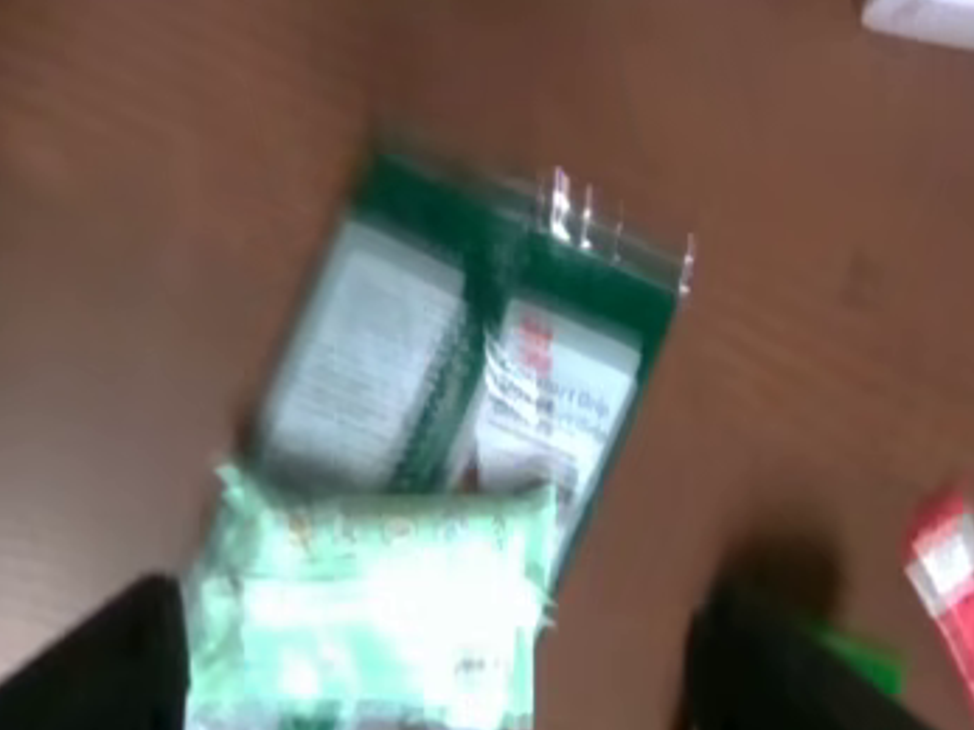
Looking from the camera, on which side of the glare-washed red packet at 950,565 would you fail to find the green packet at 363,596, left or right?
A: right B: left
A: right
Would turning the camera left reduce the error in centring the glare-washed red packet at 950,565?
A: no B: yes
A: no
